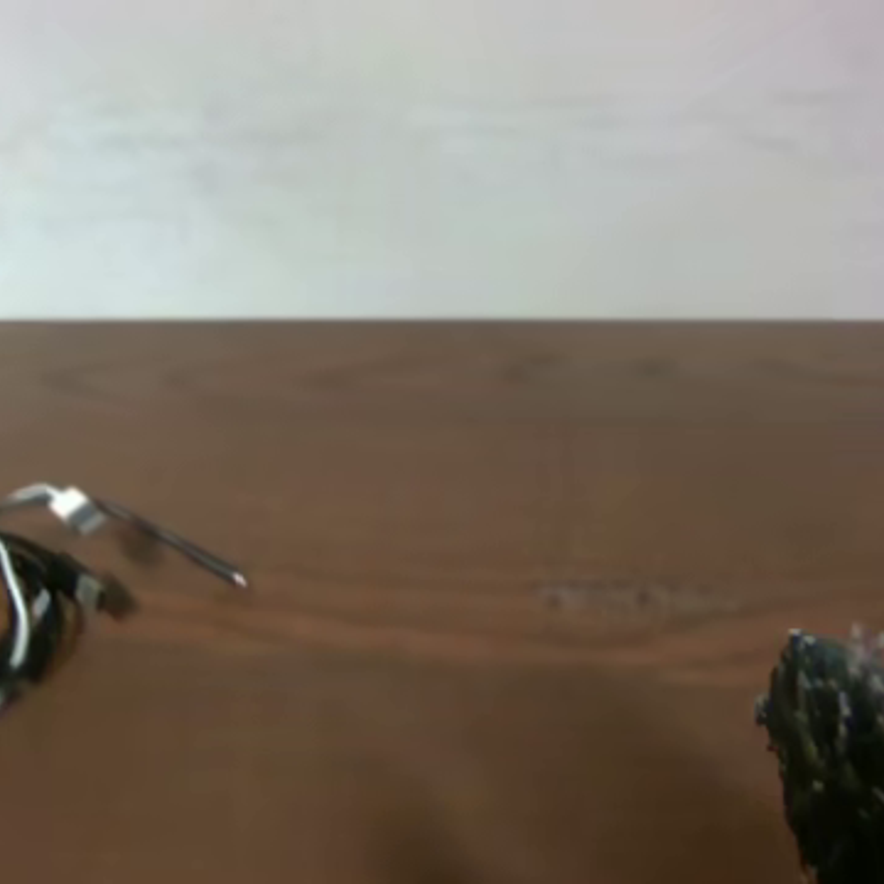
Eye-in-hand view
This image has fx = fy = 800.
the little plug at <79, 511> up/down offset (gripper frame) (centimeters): 10.3 down
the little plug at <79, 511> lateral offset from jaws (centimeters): 12.1 left
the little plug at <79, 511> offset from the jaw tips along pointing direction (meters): 0.231
